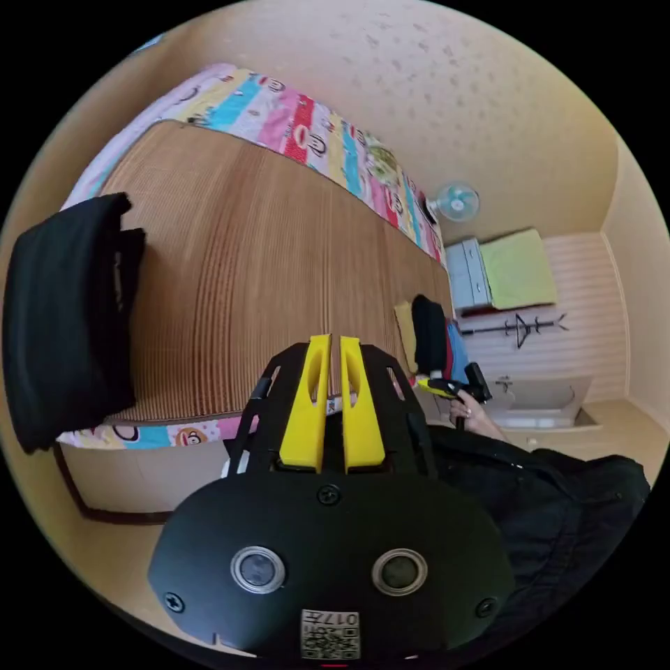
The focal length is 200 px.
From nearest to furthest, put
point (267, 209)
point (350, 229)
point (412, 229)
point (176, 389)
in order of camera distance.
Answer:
point (176, 389) → point (267, 209) → point (350, 229) → point (412, 229)

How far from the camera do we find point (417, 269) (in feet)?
3.85

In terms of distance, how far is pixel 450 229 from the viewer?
219.9 centimetres

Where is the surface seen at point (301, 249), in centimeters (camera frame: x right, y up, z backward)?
(-12.4, 31.4, -62.1)

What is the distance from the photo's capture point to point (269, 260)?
54.5 cm

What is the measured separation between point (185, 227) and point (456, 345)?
131.0 cm

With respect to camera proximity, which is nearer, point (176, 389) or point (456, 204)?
point (176, 389)

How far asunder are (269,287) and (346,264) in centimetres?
34.7

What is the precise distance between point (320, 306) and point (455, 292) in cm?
260.9

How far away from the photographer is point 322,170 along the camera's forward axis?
693mm

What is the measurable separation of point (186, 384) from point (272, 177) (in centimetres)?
72.3

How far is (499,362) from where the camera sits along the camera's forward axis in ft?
7.98

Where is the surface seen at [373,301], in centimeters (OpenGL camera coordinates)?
(15.7, 17.8, -83.9)

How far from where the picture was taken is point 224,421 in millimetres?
456

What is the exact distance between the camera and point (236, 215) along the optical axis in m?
0.47

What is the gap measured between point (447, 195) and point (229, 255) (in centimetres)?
189.4

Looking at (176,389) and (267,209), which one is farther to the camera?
(267,209)

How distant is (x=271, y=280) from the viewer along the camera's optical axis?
1.803ft

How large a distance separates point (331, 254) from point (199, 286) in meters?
0.47

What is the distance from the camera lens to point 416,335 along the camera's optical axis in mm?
927

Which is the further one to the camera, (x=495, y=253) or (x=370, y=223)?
(x=495, y=253)

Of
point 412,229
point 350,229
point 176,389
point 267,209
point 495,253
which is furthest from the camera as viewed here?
point 495,253

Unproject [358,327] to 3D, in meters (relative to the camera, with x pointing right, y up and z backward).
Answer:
(0.081, 0.056, -0.765)
